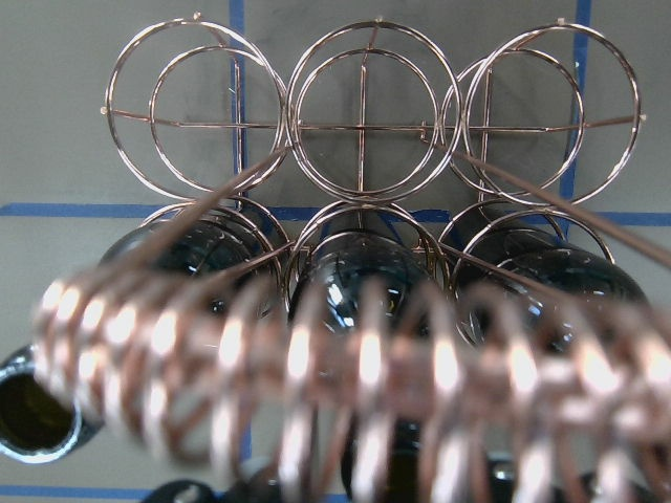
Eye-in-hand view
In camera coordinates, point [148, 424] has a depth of 10.1 cm.
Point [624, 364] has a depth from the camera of 12.3 cm.
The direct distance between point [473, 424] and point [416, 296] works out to 9.6 cm.
